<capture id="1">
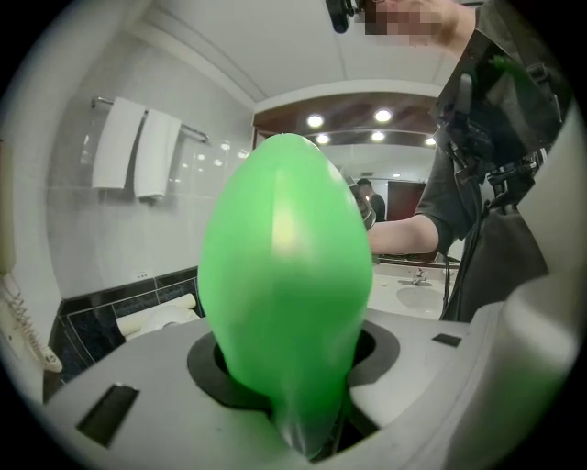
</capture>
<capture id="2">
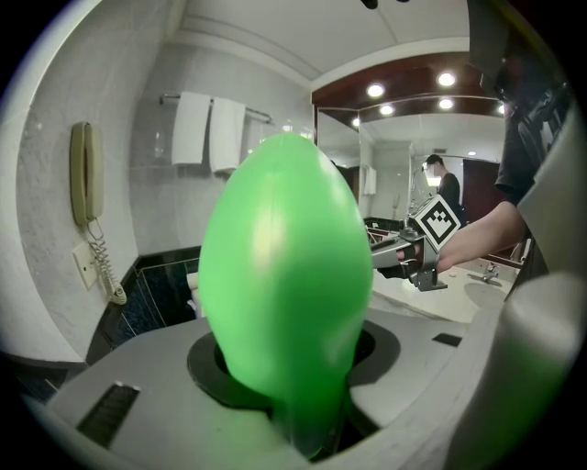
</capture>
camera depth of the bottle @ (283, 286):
1.5 inches.
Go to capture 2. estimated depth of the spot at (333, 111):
38.6 inches.
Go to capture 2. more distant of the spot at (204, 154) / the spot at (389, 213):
The spot at (389, 213).
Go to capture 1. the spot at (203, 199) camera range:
28.8 inches.
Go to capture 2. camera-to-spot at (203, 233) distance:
25.8 inches.
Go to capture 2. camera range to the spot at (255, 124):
27.8 inches.
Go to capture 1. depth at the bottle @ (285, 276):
1.5 inches.
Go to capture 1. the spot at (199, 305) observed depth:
27.8 inches.
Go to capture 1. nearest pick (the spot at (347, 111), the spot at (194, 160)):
The spot at (194, 160).
